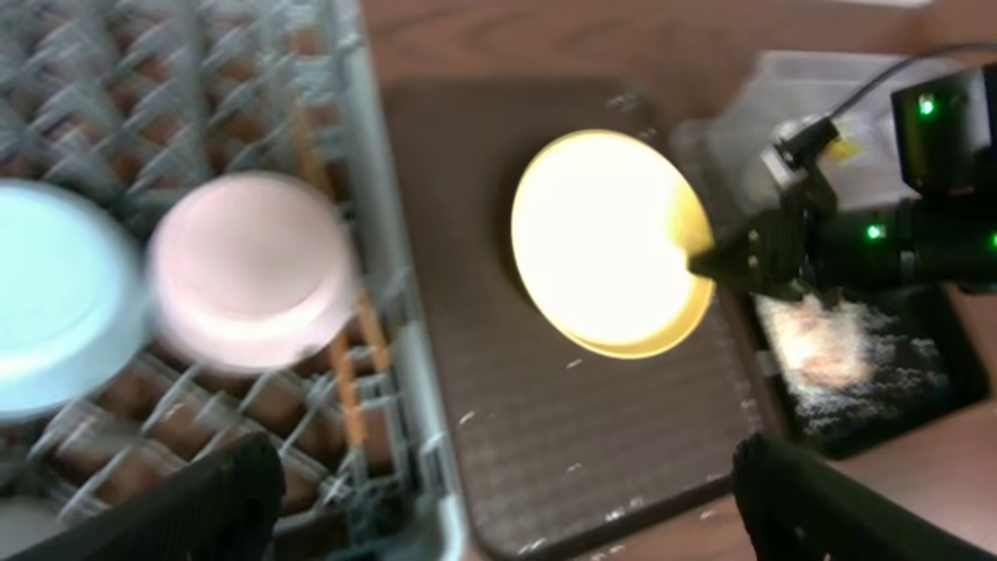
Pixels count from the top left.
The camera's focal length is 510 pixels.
> If someone looks at a mirrored copy of this photo, which side, left or right, should they search for the white bowl located at [73, 296]?
right
> To centre the white bowl located at [73, 296], which direction would be productive to pan, left or right?
left
